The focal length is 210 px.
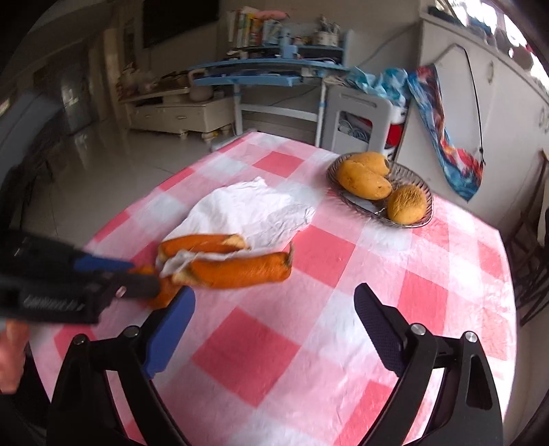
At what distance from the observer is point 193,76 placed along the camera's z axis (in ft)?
3.483

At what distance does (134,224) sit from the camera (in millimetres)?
204

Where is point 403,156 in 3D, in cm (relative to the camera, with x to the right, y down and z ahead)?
(66.0, -37.7, 89.3)

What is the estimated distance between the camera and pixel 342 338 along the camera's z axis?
0.134 meters

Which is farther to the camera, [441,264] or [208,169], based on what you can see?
[208,169]

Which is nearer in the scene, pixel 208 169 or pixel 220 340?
pixel 220 340

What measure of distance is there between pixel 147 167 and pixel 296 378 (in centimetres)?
147.9

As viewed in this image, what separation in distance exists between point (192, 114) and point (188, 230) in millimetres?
1421

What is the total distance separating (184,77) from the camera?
1128 millimetres

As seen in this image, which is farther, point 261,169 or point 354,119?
point 354,119

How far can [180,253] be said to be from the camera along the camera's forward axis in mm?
147

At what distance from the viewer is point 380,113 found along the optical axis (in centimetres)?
75.4

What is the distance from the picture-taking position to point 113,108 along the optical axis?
8.057 ft

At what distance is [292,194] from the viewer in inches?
9.70

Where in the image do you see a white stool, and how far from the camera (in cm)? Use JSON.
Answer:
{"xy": [360, 113], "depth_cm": 83.1}

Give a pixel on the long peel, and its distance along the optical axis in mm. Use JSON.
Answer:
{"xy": [237, 271], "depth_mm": 153}

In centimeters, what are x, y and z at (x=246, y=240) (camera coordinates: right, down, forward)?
(-2.6, 1.0, 19.5)

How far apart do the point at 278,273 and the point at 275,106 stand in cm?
140.4

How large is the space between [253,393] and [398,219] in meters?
0.212
